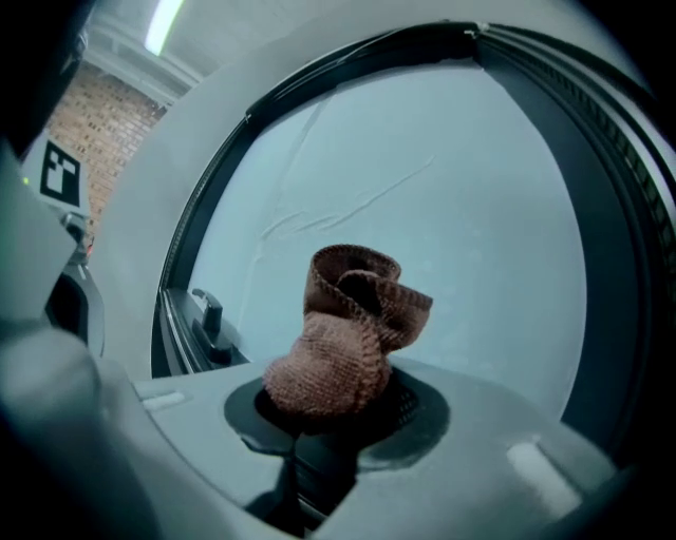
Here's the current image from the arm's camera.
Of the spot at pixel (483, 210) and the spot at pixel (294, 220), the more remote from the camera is the spot at pixel (294, 220).
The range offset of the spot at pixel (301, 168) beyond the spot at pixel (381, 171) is 84 mm.
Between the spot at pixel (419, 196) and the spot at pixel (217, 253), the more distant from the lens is the spot at pixel (217, 253).
